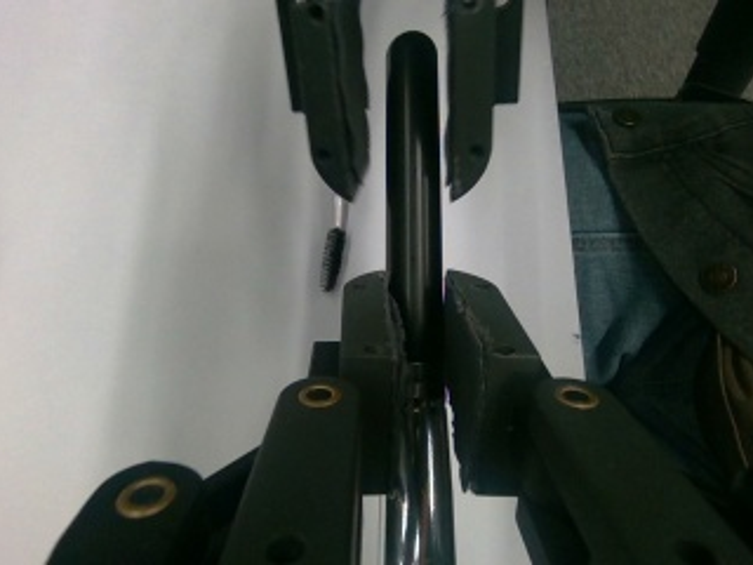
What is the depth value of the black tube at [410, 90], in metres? 0.098 metres.
